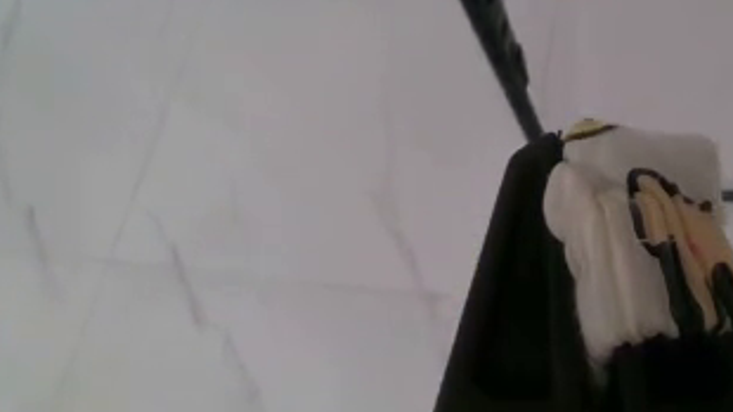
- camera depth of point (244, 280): 1.448 m
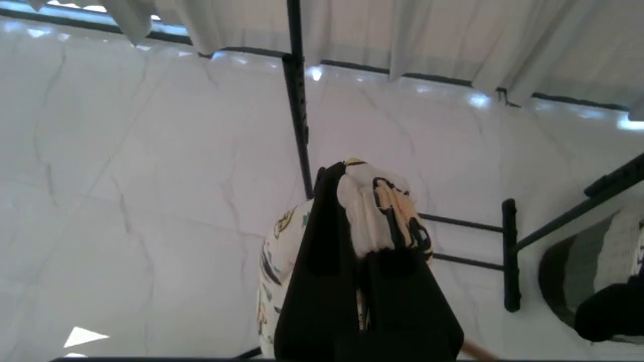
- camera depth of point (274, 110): 1.487 m
